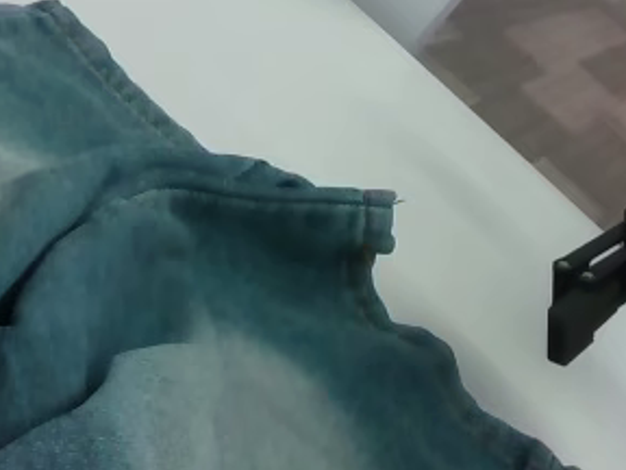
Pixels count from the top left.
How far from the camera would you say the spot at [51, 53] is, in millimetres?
547 millimetres.
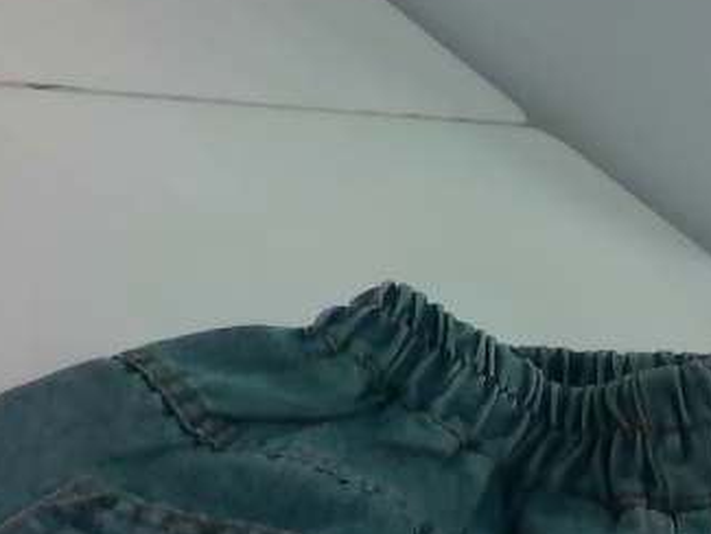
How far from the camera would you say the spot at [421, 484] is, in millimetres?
400 millimetres.
